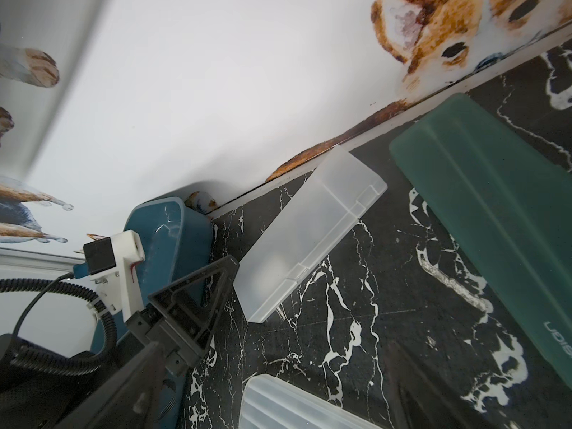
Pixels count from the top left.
<question>Right or left — which way should the gripper go to back away from the green case at <542, 239>?</question>
<answer>left</answer>
<question>Quick check: does the white storage box at <329, 203> need to move right to match the stationary gripper's horizontal position?</question>
<answer>nope</answer>
<question>Is the green case at <542, 239> supposed to come closer to the camera or go farther from the camera to get to the white storage box at <329, 203>?</question>
<answer>farther</answer>
